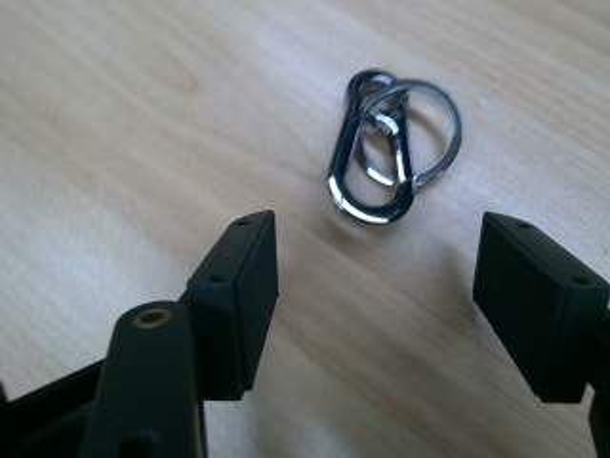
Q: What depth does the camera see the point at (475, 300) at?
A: 4.2in
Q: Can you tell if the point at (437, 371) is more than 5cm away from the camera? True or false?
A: true
